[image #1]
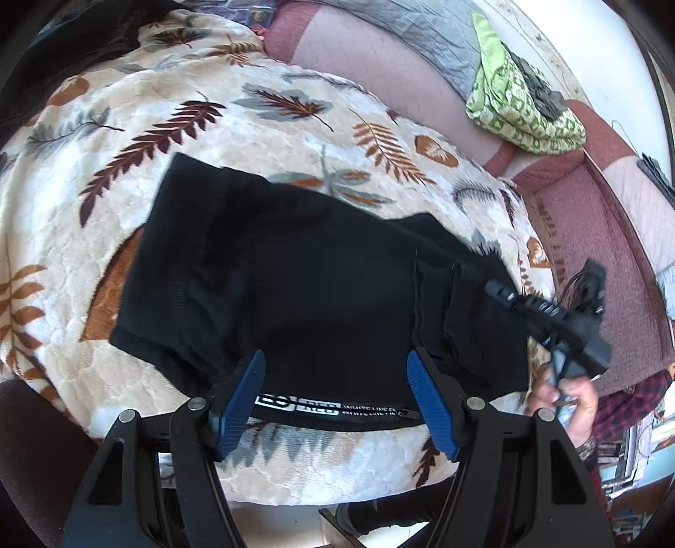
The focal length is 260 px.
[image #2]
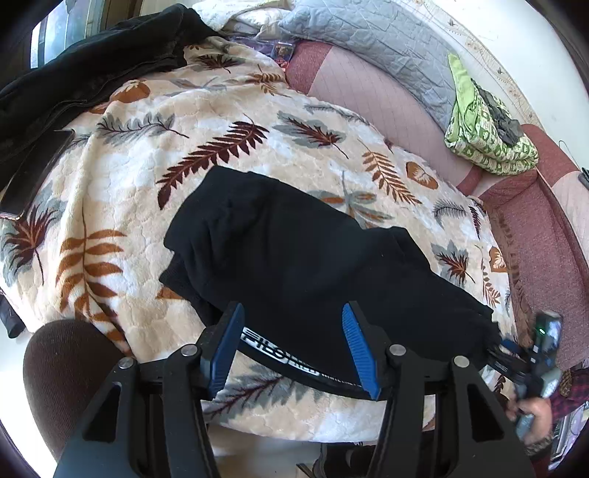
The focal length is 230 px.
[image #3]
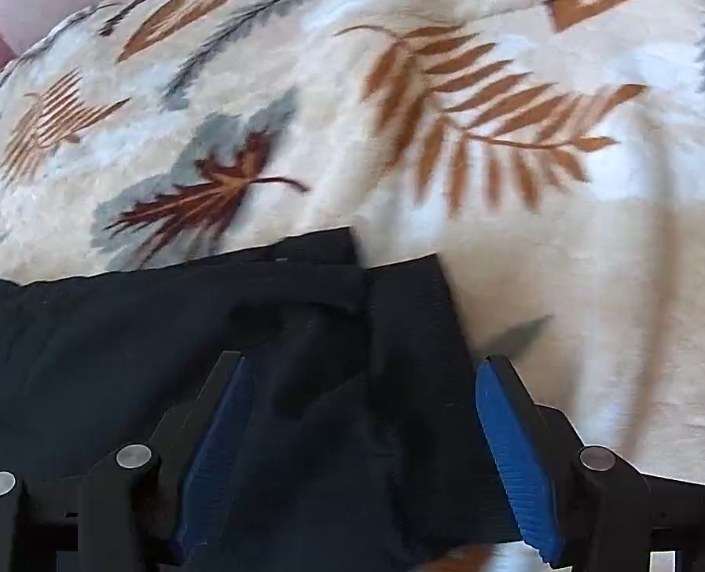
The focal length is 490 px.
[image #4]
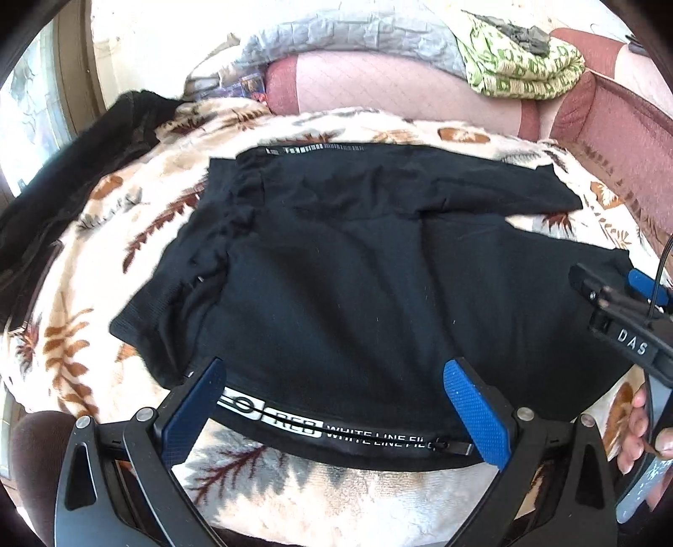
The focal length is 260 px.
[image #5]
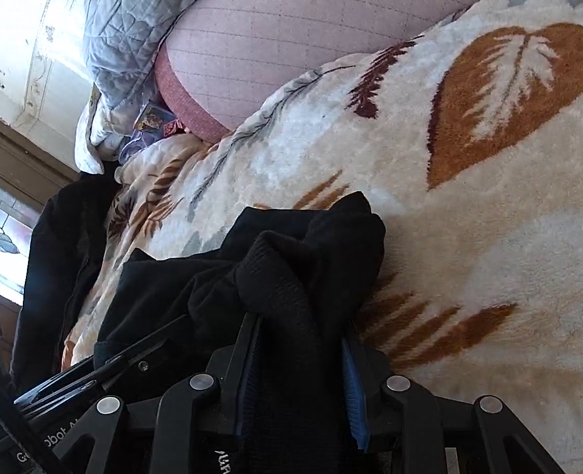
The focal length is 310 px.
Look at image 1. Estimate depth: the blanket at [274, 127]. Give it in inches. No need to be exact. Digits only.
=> 11
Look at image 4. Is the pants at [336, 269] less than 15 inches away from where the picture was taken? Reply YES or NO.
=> YES
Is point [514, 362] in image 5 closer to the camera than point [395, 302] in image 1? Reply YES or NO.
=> YES
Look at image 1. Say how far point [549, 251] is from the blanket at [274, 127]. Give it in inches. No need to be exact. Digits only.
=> 32
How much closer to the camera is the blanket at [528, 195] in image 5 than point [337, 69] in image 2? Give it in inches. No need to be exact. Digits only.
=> 15
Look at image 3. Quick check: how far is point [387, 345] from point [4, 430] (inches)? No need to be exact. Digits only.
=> 8
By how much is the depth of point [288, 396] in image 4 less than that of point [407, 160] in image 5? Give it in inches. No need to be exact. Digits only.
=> 2
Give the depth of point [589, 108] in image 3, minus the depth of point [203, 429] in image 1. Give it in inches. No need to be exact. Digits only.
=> 6
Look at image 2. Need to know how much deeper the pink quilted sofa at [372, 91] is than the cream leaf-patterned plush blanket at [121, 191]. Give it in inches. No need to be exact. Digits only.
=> 13
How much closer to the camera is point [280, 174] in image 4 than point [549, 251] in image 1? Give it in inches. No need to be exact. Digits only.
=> 13
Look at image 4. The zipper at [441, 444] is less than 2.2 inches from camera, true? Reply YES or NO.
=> NO
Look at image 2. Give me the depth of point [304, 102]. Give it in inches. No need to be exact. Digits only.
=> 19
